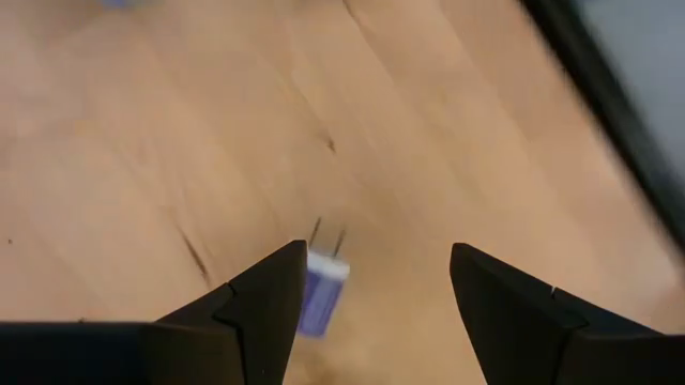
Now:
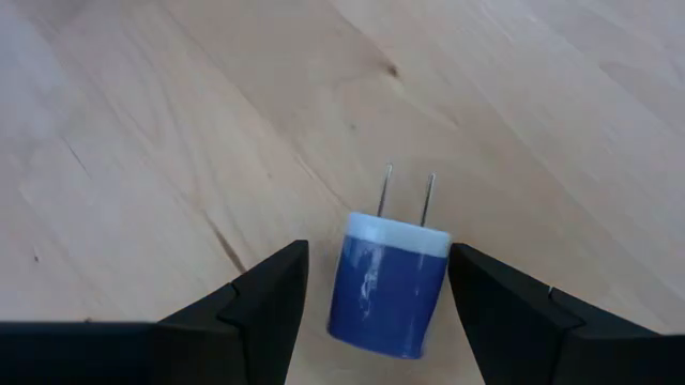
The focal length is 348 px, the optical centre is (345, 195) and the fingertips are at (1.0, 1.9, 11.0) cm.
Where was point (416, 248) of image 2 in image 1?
[329, 273]
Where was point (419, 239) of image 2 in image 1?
[331, 267]
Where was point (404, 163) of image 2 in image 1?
[329, 211]
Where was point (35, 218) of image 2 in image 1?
[14, 207]
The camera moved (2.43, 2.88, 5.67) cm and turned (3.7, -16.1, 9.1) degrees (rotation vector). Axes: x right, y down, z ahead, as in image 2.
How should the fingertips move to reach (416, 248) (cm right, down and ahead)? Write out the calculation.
Same point in image 1: (329, 273)
Lens distortion: small
Corrected for the turn = (329, 273) rotated by (-3.7, 16.1, -9.1) degrees = (444, 294)
Disparity in y = 294 - 248 = 46 px
Pixels from centre = 294 - 195 = 99 px
Depth = (focal length * move down - pixels from centre * move ahead) / disparity = (348 * 2.88 - 99 * 5.67) / 46 = (1002.24 - 561.33) / 46 = 440.91 / 46 = 9.6 cm
Right of the camera = (x - centre x) * depth / focal length = (416 - 345) * 9.6 / 348 = 2.0 cm
Down from the camera = (y - centre y) * depth / focal length = (248 - 195) * 9.6 / 348 = 1.5 cm
Offset = (right, down, depth) - fingertips = (2.0, 1.5, 9.6) - (1.0, 1.9, 11.0) = (1.0, -0.4, -1.4) cm
Is that point where the fingertips would close? yes
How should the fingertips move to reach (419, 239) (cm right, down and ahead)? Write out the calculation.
Same point in image 1: (331, 267)
Lens distortion: small
Corrected for the turn = (331, 267) rotated by (-3.7, 16.1, -9.1) degrees = (445, 287)
Disparity in y = 287 - 239 = 48 px
Pixels from centre = 287 - 195 = 92 px
Depth = (focal length * move down - pixels from centre * move ahead) / disparity = (348 * 2.88 - 92 * 5.67) / 48 = (1002.24 - 521.64) / 48 = 480.6 / 48 = 10.0 cm
Right of the camera = (x - centre x) * depth / focal length = (419 - 345) * 10.0 / 348 = 2.1 cm
Down from the camera = (y - centre y) * depth / focal length = (239 - 195) * 10.0 / 348 = 1.3 cm
Offset = (right, down, depth) - fingertips = (2.1, 1.3, 10.0) - (1.0, 1.9, 11.0) = (1.1, -0.6, -1.0) cm
Is that point where the fingertips would close? yes
